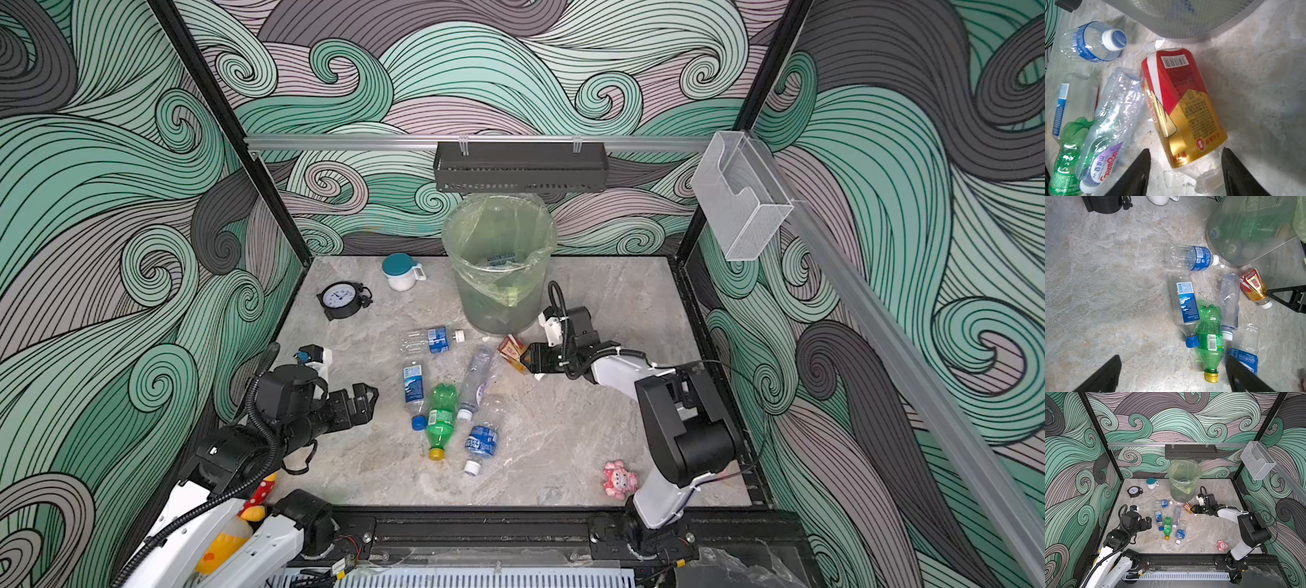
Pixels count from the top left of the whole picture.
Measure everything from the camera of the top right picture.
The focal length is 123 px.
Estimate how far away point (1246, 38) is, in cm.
13.2
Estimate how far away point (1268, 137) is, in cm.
11.3
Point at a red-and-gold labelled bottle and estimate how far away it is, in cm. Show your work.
Location: (1182, 101)
Endpoints: (1156, 51), (1201, 157)
Apparent size = √((1201 - 1156)² + (157 - 51)²) = 115 px
Physical size ≈ 8.6 cm
Distance = focal length × physical size / apparent size = 123 × 8.6 / 115 = 9.2 cm
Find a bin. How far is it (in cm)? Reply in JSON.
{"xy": [1176, 6], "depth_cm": 9.8}
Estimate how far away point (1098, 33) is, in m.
0.194
